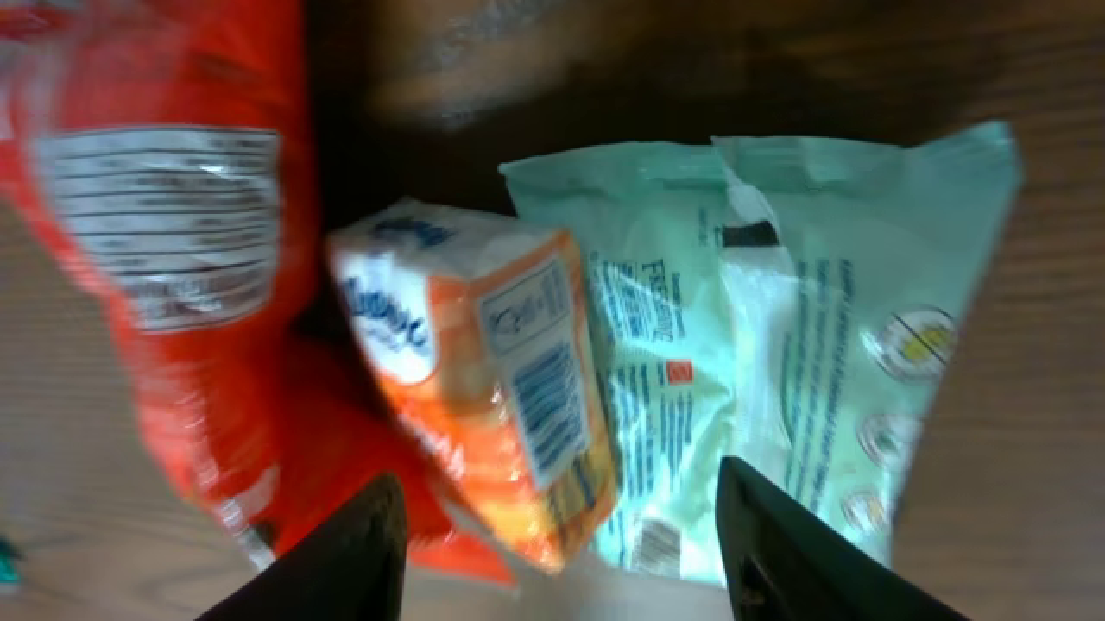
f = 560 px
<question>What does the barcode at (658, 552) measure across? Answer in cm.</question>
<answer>Close to 1.2 centimeters.</answer>
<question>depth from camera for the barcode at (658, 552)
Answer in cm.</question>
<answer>Its depth is about 14.1 centimeters.</answer>
